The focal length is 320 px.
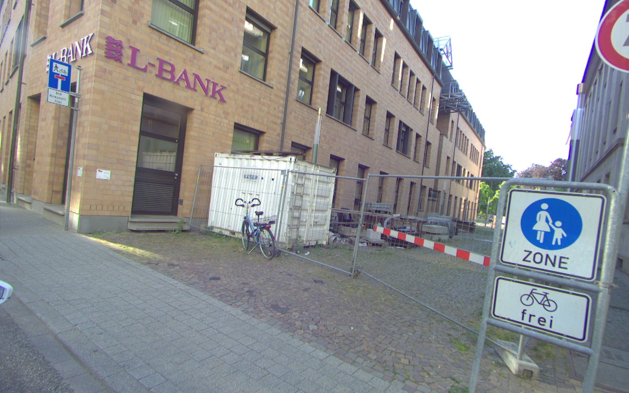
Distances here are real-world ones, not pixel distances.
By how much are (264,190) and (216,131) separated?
9.87ft

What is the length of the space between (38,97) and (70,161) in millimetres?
4572

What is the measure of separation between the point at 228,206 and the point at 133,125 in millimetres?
3142

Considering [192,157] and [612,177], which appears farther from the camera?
[612,177]

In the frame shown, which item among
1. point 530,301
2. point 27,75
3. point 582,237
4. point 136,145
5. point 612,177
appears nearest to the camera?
point 582,237

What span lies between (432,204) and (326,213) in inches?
980

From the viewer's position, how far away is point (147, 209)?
915cm

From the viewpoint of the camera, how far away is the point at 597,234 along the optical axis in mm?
2249

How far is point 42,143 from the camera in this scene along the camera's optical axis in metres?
9.56

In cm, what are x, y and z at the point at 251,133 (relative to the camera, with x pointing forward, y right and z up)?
(1189, -238, 254)

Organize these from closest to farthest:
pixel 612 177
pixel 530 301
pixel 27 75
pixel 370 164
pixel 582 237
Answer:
pixel 582 237
pixel 530 301
pixel 27 75
pixel 612 177
pixel 370 164

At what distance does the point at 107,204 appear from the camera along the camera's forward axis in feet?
26.2

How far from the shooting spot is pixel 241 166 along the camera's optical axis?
915 cm

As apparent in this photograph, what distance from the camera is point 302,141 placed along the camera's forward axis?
1381 centimetres

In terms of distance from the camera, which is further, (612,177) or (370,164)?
(370,164)

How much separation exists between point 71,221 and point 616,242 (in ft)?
32.1

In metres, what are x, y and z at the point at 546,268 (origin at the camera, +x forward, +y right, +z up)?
(2.39, 1.71, -0.45)

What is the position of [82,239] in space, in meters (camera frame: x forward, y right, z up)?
(7.16, -5.17, -0.72)

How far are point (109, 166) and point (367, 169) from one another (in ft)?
46.6

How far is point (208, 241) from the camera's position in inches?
342

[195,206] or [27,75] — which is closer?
[195,206]

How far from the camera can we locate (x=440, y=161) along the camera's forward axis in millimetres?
32323

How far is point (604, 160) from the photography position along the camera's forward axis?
1644cm
